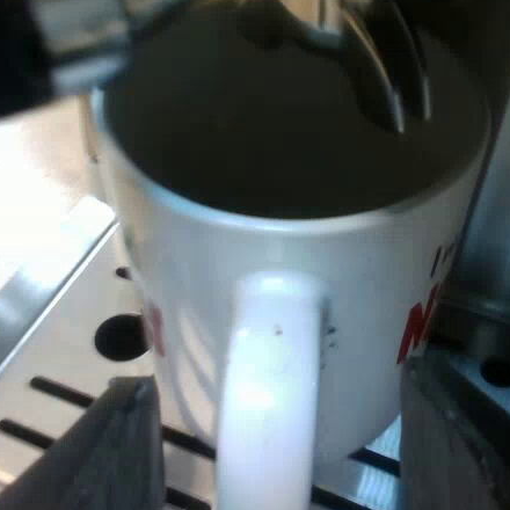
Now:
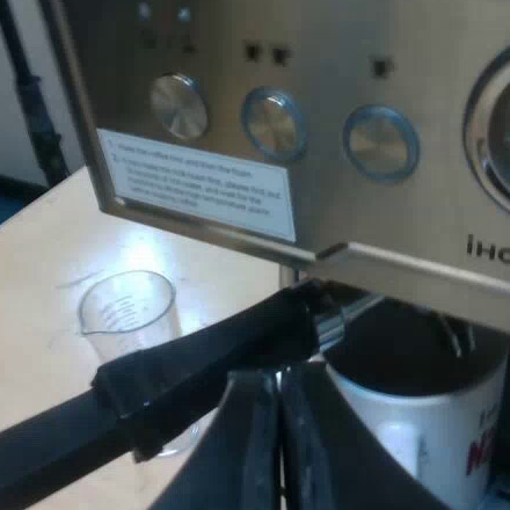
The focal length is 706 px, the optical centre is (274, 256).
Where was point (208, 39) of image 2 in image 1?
out of view
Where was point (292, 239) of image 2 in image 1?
out of view
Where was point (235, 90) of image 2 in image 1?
out of view
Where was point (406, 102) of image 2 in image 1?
out of view
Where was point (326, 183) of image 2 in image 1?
out of view
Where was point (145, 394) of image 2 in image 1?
out of view
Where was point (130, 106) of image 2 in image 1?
out of view
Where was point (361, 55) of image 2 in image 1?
out of view
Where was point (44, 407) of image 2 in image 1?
out of view
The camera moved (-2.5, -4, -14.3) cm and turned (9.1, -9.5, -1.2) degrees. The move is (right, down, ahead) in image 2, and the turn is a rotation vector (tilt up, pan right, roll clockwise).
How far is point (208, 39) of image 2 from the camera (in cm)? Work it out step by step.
Match in image 1: out of view, so can't triangulate
Depth by eye: about 18.1 cm
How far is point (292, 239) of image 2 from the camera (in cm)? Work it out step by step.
Match in image 1: out of view, so can't triangulate
Depth by eye: about 20.6 cm
